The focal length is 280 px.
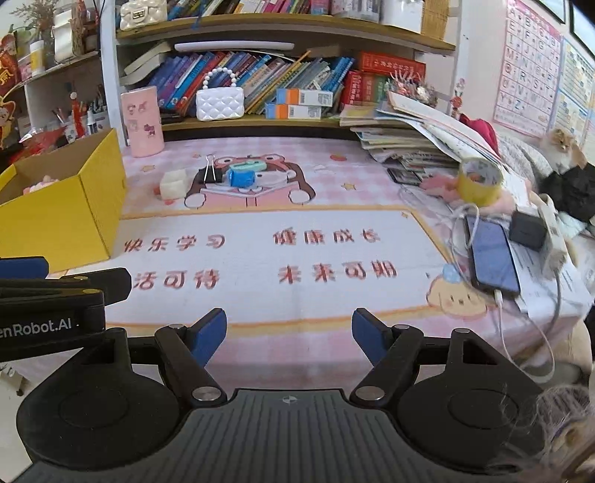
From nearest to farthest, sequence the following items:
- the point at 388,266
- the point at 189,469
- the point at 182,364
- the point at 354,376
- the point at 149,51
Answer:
the point at 189,469 < the point at 182,364 < the point at 354,376 < the point at 388,266 < the point at 149,51

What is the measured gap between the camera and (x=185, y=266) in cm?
29.5

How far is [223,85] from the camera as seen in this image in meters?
0.631

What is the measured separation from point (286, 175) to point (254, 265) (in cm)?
23.3

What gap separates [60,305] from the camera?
0.064 meters

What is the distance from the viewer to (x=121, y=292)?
128mm

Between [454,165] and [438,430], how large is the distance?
2.056 feet

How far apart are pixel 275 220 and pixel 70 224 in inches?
10.35

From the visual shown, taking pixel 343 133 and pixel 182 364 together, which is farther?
pixel 343 133

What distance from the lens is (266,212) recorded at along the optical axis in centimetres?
38.5

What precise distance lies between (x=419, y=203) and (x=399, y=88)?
40.5cm

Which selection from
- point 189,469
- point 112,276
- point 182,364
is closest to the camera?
point 189,469

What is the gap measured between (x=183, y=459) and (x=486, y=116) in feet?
4.536

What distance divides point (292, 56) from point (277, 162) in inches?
15.05

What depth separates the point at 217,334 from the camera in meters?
0.116

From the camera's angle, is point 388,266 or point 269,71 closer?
point 388,266

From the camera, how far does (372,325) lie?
106 millimetres

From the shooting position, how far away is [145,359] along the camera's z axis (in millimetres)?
79

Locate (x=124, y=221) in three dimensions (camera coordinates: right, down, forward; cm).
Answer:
(-24.4, -3.8, 36.0)

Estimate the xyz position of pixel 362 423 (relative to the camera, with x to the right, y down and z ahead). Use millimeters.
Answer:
(15, 36, 47)

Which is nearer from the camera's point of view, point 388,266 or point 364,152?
point 388,266

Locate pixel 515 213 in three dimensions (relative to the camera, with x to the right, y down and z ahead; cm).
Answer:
(37.0, -5.4, 33.9)

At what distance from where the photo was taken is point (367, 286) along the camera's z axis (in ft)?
0.931
